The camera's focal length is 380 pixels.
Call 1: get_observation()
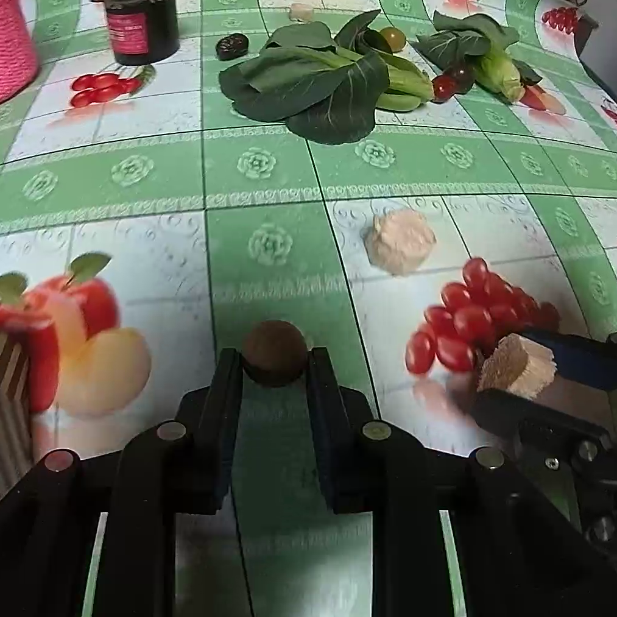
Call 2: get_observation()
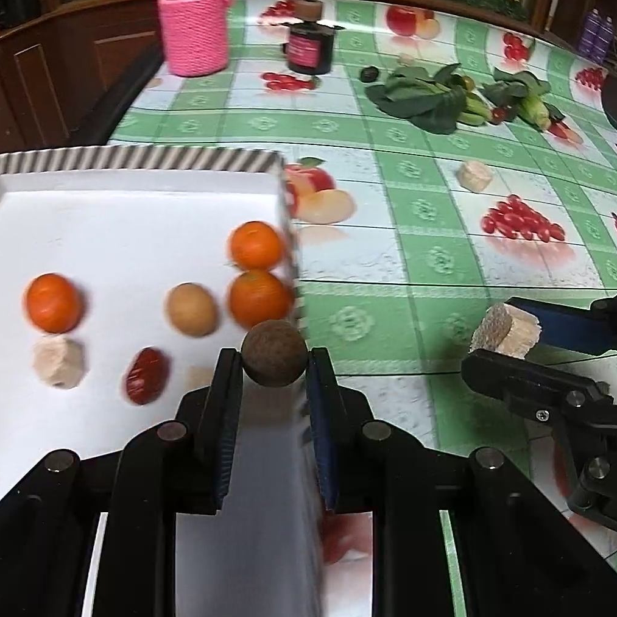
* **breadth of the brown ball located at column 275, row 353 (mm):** 20
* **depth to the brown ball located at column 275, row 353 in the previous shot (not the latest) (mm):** 113
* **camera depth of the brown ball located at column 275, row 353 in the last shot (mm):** 113
